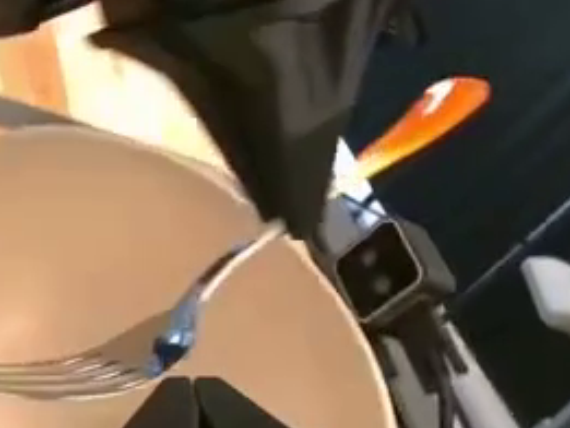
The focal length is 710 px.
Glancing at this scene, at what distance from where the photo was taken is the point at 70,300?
0.246 m

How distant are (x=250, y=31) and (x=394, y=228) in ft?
0.729

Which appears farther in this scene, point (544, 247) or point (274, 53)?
point (544, 247)

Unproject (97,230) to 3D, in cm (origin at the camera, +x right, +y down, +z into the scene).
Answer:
(-6.5, 0.5, 24.1)

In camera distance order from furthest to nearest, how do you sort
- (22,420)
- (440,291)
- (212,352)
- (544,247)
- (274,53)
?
(544,247) > (440,291) > (212,352) > (22,420) > (274,53)

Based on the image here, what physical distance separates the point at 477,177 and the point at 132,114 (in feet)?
6.755

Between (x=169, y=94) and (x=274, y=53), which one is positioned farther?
(x=169, y=94)

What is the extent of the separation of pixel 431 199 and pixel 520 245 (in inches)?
13.89

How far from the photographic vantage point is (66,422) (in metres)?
0.234

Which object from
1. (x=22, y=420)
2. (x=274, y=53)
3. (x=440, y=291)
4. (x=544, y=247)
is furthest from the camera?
(x=544, y=247)

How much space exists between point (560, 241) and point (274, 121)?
2.072 meters

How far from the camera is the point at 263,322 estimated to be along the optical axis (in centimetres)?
24.7

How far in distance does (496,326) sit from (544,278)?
4.729ft

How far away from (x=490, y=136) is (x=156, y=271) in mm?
2201

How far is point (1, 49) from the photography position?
1.220 ft

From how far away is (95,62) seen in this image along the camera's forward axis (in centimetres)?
42.5

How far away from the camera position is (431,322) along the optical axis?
36.7 centimetres

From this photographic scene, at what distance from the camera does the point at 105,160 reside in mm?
232

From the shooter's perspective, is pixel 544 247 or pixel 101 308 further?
pixel 544 247

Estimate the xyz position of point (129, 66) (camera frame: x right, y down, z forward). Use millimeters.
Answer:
(-98, -93, 447)

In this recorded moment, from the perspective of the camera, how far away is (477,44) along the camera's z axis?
2435 millimetres

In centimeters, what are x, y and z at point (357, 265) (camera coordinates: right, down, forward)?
(3.6, 2.8, 39.2)

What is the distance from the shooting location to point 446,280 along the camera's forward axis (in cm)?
37.2
